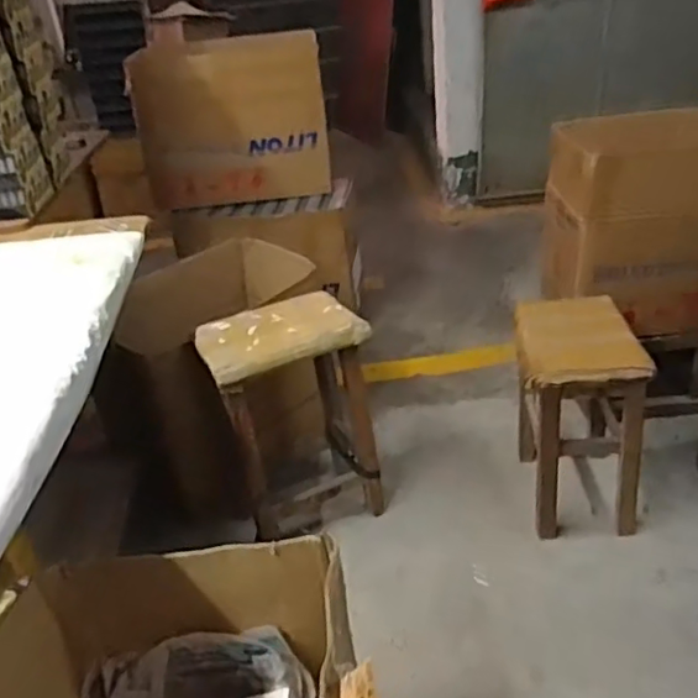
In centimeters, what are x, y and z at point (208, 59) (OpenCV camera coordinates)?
(-43.9, -90.0, 221.5)

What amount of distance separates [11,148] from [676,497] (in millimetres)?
1701

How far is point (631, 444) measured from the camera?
4.930 ft

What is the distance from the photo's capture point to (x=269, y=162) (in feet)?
7.836

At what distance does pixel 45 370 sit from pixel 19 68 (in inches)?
36.69

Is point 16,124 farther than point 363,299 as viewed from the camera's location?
No

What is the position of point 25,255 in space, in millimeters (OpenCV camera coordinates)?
(-642, -186, 1410)

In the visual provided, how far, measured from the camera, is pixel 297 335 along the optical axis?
1.467 m

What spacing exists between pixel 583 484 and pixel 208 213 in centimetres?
146.9

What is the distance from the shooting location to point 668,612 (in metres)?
1.469

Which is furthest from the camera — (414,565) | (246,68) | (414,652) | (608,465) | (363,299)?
(363,299)

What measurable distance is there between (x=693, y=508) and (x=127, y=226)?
4.745 feet

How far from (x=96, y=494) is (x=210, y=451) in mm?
256

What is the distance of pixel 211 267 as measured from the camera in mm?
2057

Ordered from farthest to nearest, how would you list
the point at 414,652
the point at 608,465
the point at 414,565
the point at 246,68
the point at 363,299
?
the point at 363,299, the point at 246,68, the point at 608,465, the point at 414,565, the point at 414,652

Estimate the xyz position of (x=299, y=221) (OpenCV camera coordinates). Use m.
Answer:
(-0.158, -0.407, 2.271)

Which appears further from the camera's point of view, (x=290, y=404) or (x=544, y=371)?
(x=290, y=404)

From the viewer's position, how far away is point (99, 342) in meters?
1.108

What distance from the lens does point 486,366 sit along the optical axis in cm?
220.7

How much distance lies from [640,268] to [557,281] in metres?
0.215

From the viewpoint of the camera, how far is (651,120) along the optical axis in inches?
63.01

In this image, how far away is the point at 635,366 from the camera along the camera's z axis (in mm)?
1411

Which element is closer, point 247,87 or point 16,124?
point 16,124
